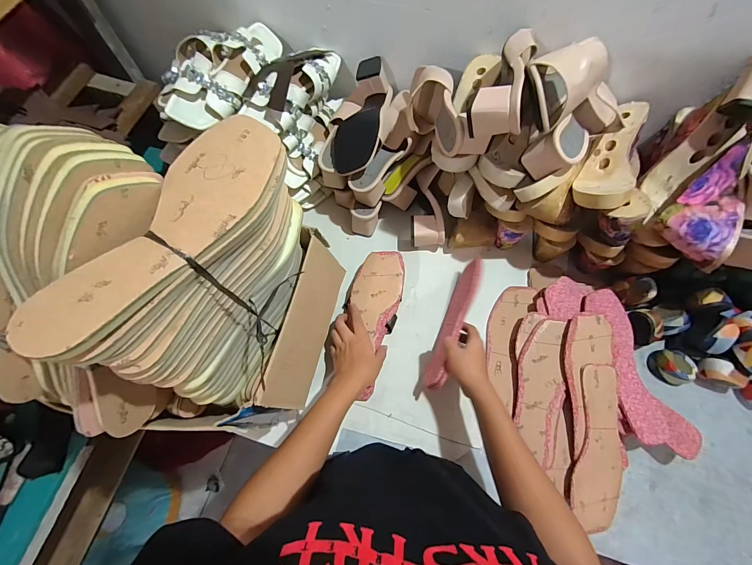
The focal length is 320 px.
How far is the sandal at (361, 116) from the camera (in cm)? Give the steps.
Edges: (377, 56), (343, 176)
Actual size ≈ 23.0 cm
Size in the image = √((377 − 343)² + (176 − 56)²) = 125 px
Distance from the camera = focal length × actual size ÷ size in the image = 320 × 23.0 ÷ 125 = 58.9 cm
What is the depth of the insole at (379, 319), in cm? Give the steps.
Edges: (399, 252), (358, 400)
Actual size ≈ 27.2 cm
Size in the image = √((399 − 358)² + (400 − 252)²) = 154 px
Distance from the camera = focal length × actual size ÷ size in the image = 320 × 27.2 ÷ 154 = 56.5 cm
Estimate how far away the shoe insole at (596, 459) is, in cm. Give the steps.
Edges: (608, 365), (590, 534)
Actual size ≈ 26.1 cm
Size in the image = √((608 − 590)² + (534 − 365)²) = 170 px
Distance from the camera = focal length × actual size ÷ size in the image = 320 × 26.1 ÷ 170 = 49.1 cm
